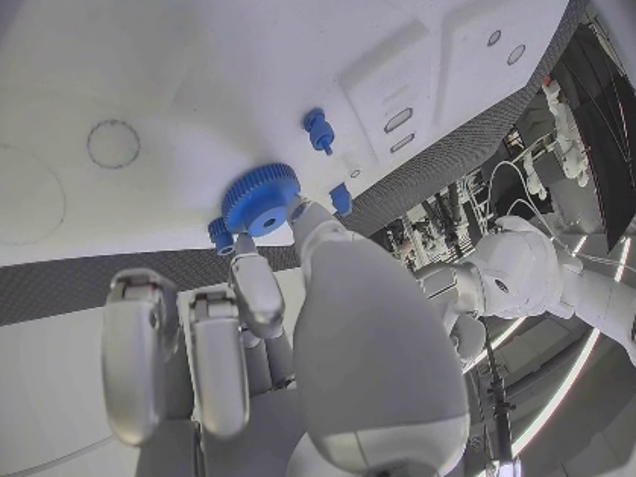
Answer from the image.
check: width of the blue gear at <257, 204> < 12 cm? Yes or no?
yes
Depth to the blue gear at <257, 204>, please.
13.7 cm
